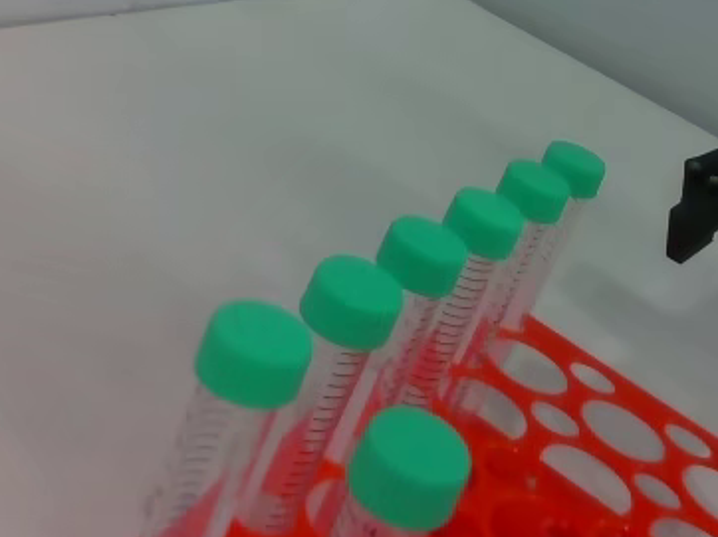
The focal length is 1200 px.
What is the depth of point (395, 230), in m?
0.29
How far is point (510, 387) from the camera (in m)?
0.38
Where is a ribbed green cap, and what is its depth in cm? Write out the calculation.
Pixel: (413, 464)
Endpoints: (384, 522), (436, 417)
Apparent span = sqrt((436 - 384)^2 + (522 - 417)^2) = 117 px
Real span ≈ 2.0 cm
Depth = focal length * real span / apparent span = 1200 * 2.0 / 117 = 20.5 cm
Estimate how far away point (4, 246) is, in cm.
40.8
